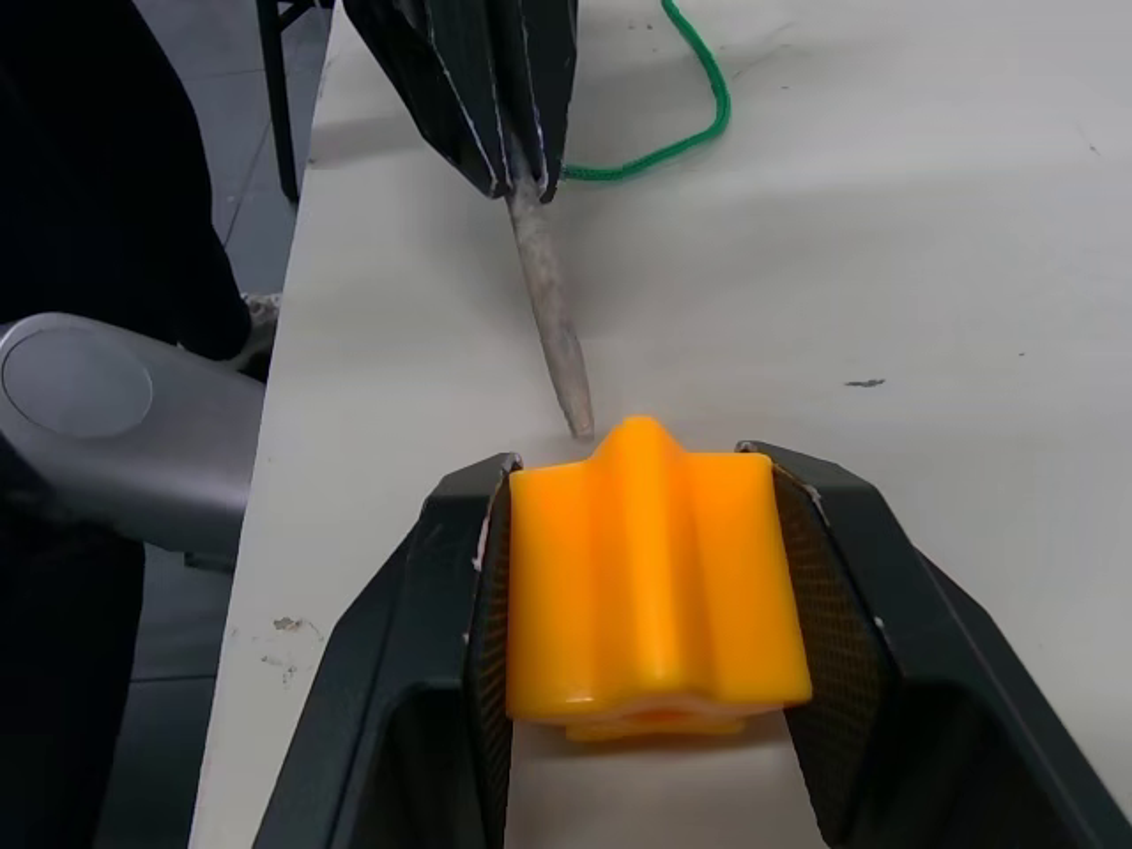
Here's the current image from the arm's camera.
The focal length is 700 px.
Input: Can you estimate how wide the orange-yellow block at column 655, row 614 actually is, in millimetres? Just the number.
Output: 31
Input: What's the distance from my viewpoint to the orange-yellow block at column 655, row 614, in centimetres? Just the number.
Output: 7
